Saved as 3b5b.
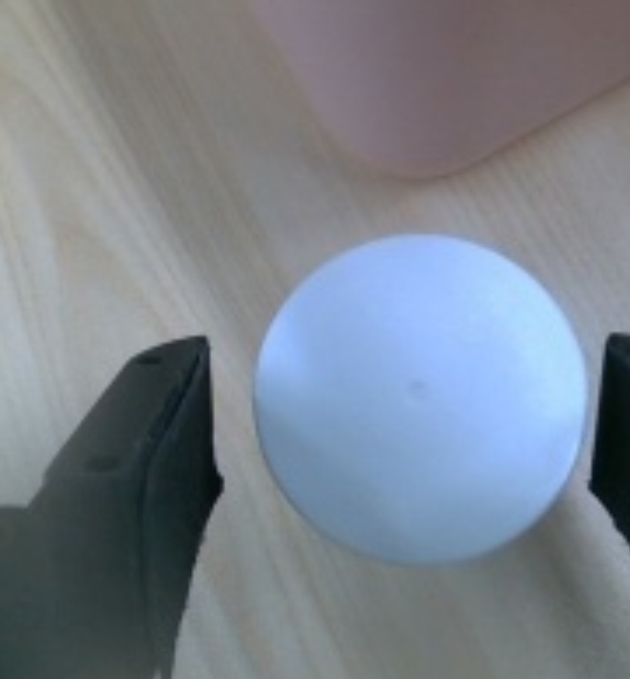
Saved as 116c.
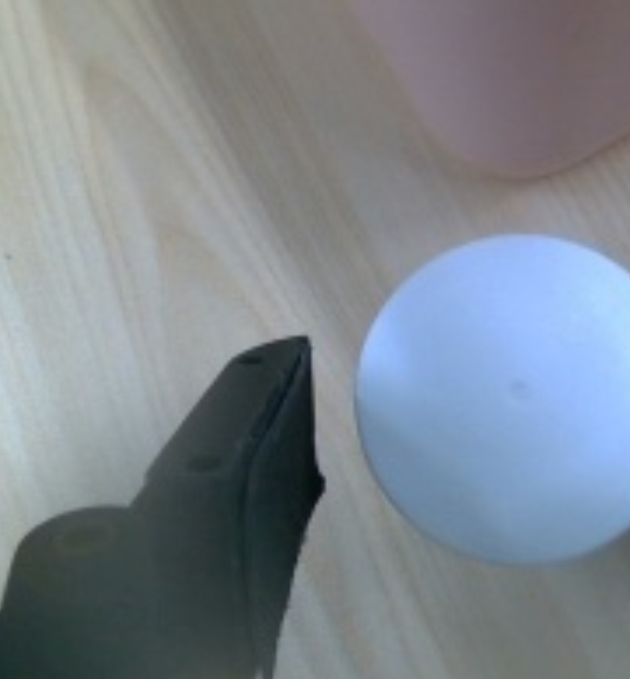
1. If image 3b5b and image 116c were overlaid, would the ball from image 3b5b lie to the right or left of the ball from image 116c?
Left.
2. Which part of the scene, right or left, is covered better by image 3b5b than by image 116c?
Right.
